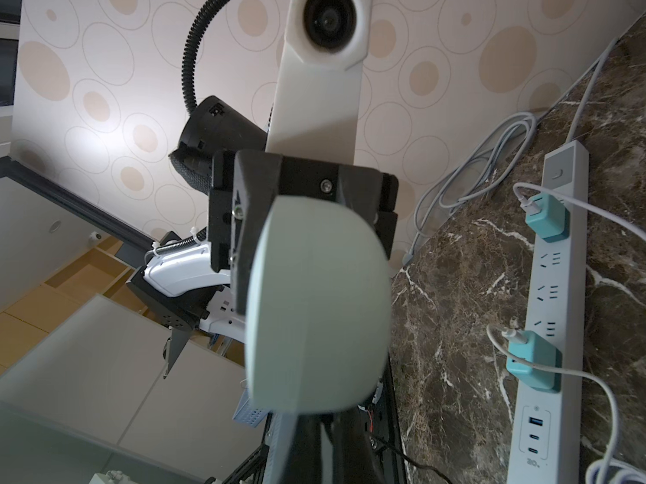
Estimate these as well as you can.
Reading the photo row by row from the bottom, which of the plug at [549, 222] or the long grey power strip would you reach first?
The long grey power strip.
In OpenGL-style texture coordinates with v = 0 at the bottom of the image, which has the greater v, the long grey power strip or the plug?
The plug.
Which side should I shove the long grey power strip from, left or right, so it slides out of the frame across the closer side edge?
Left.
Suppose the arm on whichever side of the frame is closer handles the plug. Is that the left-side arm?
No.
